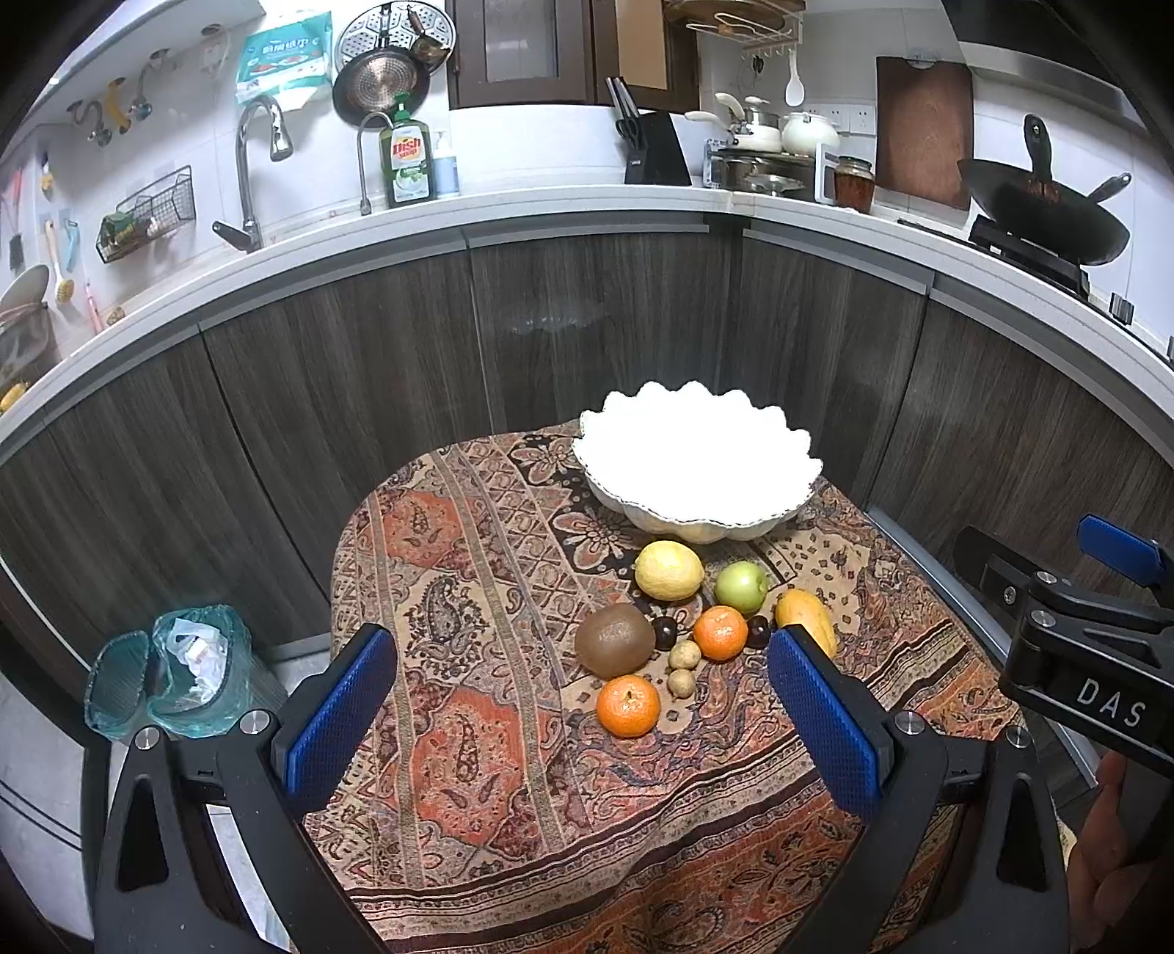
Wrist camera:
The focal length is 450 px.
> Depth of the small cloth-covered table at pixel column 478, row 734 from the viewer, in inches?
I'd say 12.3 inches.
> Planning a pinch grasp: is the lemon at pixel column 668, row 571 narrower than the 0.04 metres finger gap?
No.
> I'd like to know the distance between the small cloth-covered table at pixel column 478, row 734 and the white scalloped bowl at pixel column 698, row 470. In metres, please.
Best guess: 0.401 metres.
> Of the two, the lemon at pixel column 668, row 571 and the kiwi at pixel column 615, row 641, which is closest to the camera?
That would be the kiwi.
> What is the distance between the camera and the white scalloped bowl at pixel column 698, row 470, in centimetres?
I'd say 55.6 centimetres.
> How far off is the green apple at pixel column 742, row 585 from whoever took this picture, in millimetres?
The green apple at pixel column 742, row 585 sits about 377 millimetres away.
